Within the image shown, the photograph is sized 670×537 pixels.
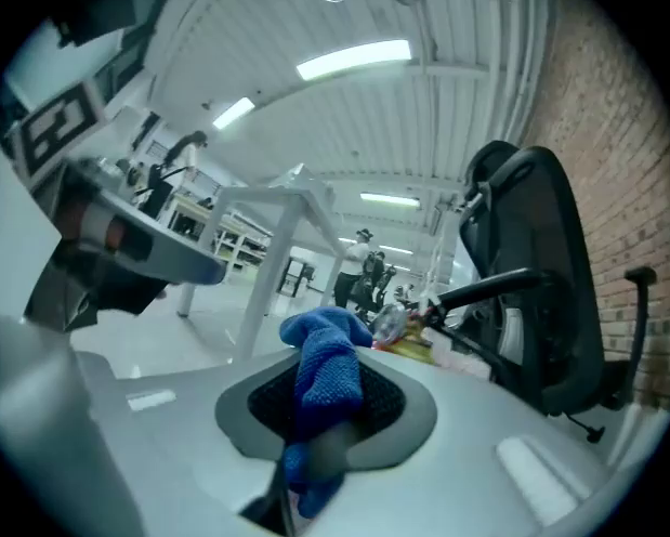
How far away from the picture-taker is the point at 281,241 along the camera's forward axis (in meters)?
0.549

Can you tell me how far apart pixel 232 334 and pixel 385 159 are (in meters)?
3.230

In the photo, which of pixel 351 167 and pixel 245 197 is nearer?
pixel 245 197

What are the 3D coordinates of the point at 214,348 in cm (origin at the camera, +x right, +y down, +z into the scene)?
(-53.2, 35.6, 58.2)

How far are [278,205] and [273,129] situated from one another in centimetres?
311.5

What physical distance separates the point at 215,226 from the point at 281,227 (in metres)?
0.479

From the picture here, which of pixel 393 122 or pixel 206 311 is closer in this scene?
pixel 206 311

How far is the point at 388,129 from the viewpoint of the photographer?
1912mm

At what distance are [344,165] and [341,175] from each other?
0.291 meters

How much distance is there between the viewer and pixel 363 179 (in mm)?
3035

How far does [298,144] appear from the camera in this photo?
106.81 inches

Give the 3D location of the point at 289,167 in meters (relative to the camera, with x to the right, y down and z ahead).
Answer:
(-1.094, -2.464, 3.509)

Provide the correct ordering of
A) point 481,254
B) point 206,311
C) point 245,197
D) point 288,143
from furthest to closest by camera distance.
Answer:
1. point 288,143
2. point 206,311
3. point 245,197
4. point 481,254

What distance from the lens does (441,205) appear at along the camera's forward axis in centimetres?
286.3

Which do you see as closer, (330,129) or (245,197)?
(245,197)

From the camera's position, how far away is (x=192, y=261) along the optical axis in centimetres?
9.3

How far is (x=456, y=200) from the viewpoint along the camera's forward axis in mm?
2506

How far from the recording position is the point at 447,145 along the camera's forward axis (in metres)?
1.754

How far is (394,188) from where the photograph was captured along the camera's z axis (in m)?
3.056

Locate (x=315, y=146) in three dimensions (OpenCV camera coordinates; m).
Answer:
(-0.362, -2.333, 2.684)

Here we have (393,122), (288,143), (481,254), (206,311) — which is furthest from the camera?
(288,143)

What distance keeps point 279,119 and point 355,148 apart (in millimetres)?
1436

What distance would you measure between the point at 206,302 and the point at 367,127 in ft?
9.748
